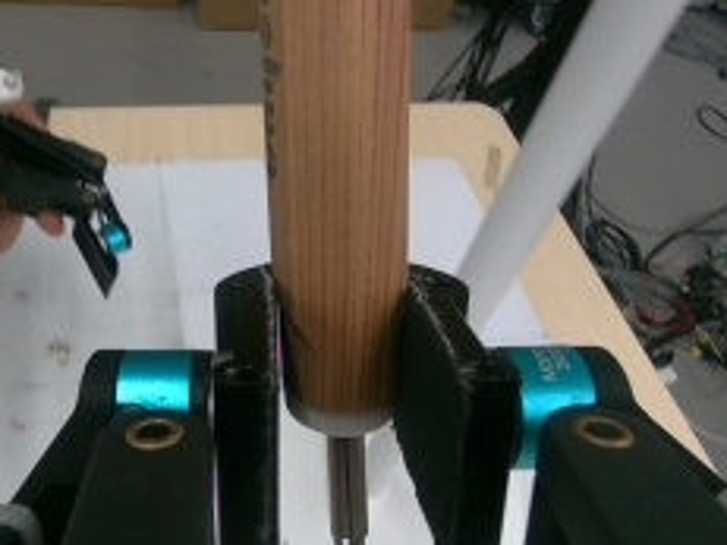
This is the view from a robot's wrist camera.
[request] Let me know the depth of the spot at <649, 370>. No need to be exact.
[reply] approx. 54 centimeters
[request] Depth of the spot at <184, 86> from the viewer? No need to be exact.
[reply] approx. 168 centimeters
[request] Camera-to-spot at <417, 540> range? No need to be exact.
[reply] approx. 37 centimeters
